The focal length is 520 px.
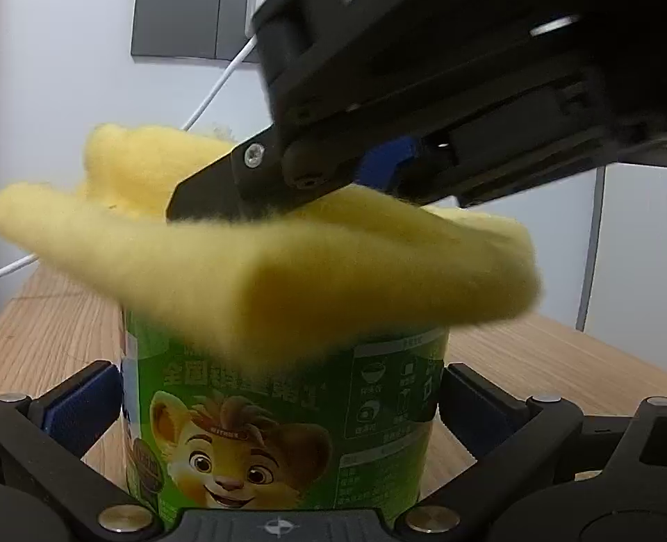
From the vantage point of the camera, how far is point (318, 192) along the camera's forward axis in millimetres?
101

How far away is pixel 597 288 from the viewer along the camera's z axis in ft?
2.258

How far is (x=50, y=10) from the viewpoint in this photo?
403 millimetres

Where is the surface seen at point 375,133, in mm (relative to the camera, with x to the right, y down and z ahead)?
(7, -22, 82)

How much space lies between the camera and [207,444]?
108 millimetres

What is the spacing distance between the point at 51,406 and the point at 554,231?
68.6 cm

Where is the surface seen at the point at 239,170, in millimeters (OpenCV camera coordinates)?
(-19, -21, 104)

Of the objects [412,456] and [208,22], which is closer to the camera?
[412,456]

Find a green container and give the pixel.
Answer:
(283,424)

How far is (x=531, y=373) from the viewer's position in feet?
0.896

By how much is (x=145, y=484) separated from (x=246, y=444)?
39 mm

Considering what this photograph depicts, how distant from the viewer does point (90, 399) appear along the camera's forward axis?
0.365 feet

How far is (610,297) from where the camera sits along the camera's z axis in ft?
2.181

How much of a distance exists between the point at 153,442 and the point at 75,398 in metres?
0.022

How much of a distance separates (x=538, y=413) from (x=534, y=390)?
0.552ft

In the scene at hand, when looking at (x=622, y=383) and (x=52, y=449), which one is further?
(x=622, y=383)

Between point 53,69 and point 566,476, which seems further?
point 53,69

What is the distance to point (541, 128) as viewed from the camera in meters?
0.114

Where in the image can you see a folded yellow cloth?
(269,265)
